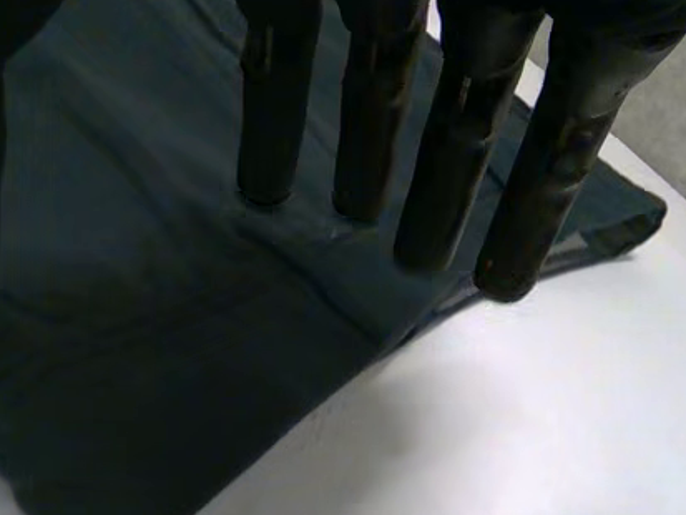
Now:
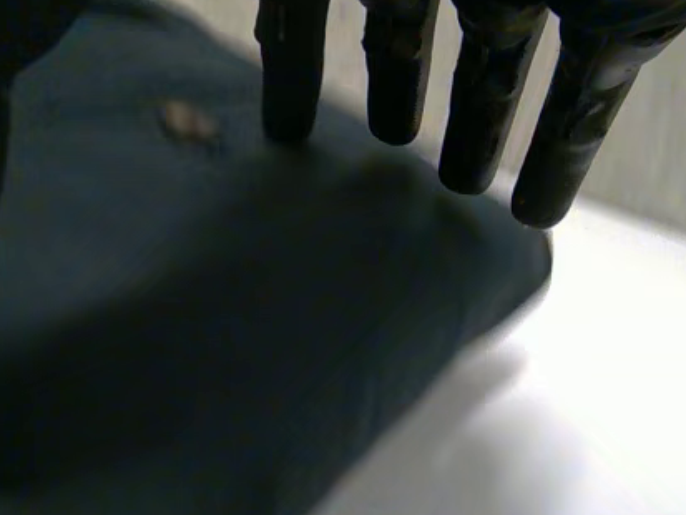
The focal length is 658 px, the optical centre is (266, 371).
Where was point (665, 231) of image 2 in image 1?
[663, 178]
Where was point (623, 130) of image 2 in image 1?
[671, 76]
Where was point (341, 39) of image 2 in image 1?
out of view
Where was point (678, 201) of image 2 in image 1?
out of view
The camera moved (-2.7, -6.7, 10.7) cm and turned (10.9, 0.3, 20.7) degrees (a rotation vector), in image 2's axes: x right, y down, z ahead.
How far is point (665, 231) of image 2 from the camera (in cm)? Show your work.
Match in image 1: (663, 178)
Lens distortion: small
Without the rotation = (663, 178) rotated by (-10.9, -0.3, -20.7) degrees = (570, 188)
Parallax in x = 570 - 665 = -95 px
Pixels from centre = 570 - 266 = 304 px
Depth = (focal length * move right - pixels from centre * move ahead) / parallax = (658 * (-2.7) - 304 * 10.7) / (-95) = (-1776.6 - 3252.8) / (-95) = -5029.4 / (-95) = 52.9 cm
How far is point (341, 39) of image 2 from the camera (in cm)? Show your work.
Match in image 1: out of view, so can't triangulate
Estimated depth ≈ 65.7 cm
